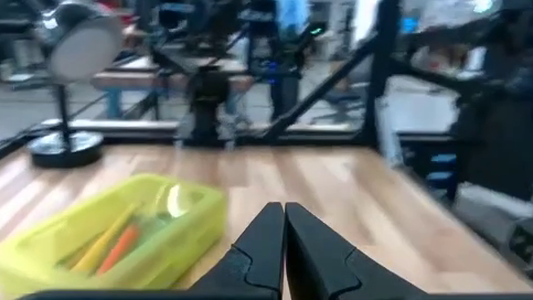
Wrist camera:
wrist-cam TCP alignment to the orange pencil near x=131, y=233 ... Left: 0.16 meters / down: 0.17 meters
TCP advance needed to reach the orange pencil near x=131, y=233 ... 0.27 meters
